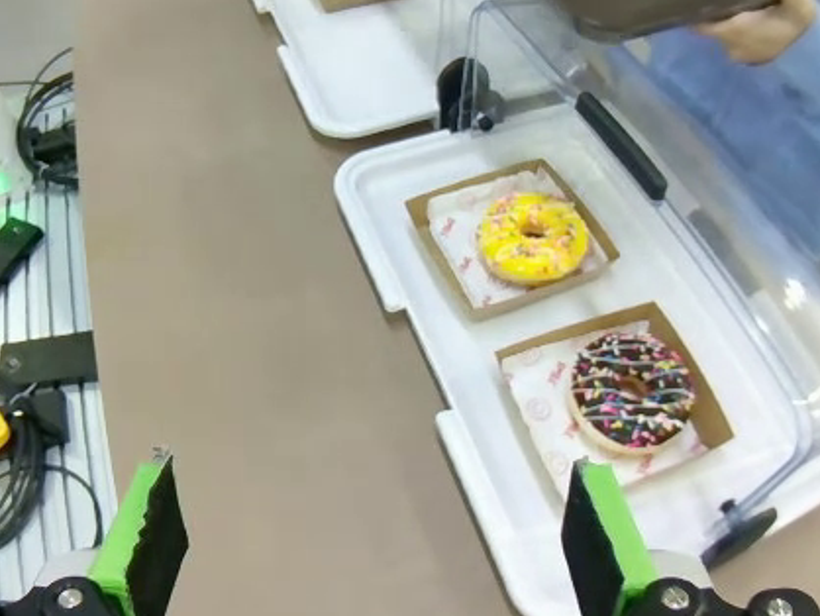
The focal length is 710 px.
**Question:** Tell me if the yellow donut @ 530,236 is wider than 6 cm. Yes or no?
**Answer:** yes

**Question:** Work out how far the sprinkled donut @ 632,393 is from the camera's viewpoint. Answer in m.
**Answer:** ~0.475 m

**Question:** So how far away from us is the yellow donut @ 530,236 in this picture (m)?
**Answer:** ~0.592 m

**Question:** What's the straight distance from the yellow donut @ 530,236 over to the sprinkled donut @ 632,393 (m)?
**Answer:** ~0.173 m

